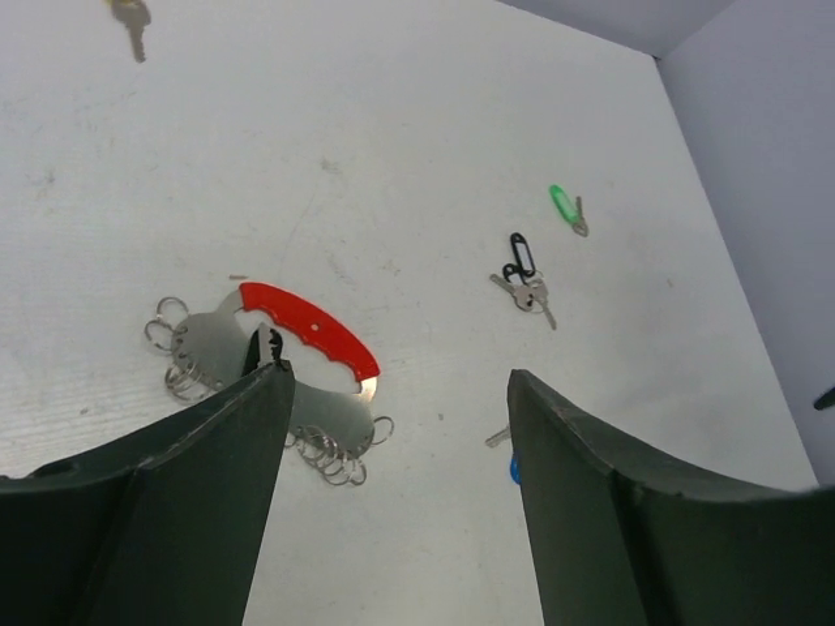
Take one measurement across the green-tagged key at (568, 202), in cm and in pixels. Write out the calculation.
Real span ≈ 6.3 cm
Opposite edges: (557, 185), (588, 232)
Apparent span = √((588 − 557)² + (232 − 185)²) = 56 px
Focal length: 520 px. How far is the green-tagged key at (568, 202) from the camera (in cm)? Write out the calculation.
Distance from the camera = focal length × real span ÷ apparent span = 520 × 6.3 ÷ 56 = 58.5 cm
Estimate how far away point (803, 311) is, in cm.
71.8
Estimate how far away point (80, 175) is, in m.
0.322
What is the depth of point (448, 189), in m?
0.488
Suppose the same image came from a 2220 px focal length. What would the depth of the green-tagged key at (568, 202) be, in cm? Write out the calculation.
Distance from the camera = focal length × real span ÷ apparent span = 2220 × 6.3 ÷ 56 = 249.8 cm
